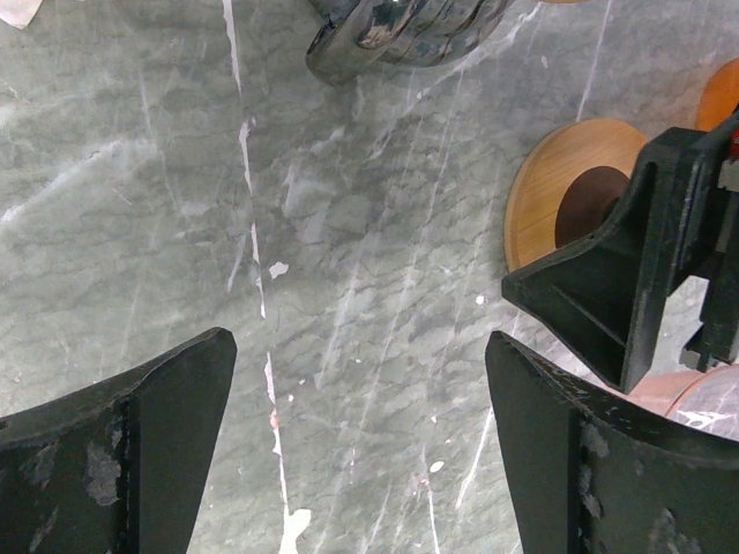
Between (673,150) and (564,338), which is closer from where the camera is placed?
(673,150)

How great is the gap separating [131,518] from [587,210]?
0.253 meters

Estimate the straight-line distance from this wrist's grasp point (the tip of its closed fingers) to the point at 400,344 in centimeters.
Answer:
10.6

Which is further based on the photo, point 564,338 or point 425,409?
point 425,409

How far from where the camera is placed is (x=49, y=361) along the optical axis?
19.1 centimetres

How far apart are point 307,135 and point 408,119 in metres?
0.050

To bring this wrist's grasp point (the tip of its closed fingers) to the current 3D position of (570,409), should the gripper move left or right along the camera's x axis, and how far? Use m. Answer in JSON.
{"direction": "right", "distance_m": 0.038}

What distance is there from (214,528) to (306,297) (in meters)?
0.114

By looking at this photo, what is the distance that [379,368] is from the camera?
0.249 metres

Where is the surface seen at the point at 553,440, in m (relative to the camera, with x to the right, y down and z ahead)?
(0.034, 0.030, 0.091)

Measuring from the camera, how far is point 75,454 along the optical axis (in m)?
0.073

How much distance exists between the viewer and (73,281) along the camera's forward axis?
190mm

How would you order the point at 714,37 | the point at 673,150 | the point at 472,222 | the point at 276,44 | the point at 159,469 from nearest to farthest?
the point at 159,469 < the point at 673,150 < the point at 276,44 < the point at 472,222 < the point at 714,37

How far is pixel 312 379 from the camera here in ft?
0.773

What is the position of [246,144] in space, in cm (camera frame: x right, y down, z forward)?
(-5.1, -5.5, 20.8)

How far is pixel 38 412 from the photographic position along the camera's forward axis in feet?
0.277

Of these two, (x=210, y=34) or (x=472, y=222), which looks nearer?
(x=210, y=34)

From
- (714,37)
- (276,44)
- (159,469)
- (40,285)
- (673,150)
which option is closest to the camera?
(159,469)

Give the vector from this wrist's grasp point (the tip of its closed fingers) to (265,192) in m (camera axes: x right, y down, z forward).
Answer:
(-0.041, -0.055, 0.065)

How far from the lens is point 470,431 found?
279 mm

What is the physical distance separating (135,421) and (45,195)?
13.2 centimetres

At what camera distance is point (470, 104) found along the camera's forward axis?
24.8cm

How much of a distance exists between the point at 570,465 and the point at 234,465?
0.592ft

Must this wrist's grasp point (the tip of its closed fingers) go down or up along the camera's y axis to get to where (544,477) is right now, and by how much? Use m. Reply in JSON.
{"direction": "down", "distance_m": 0.021}

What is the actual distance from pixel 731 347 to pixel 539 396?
0.118m

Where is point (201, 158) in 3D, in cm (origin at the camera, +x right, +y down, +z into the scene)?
(-6.8, -4.8, 20.2)

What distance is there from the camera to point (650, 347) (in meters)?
0.187
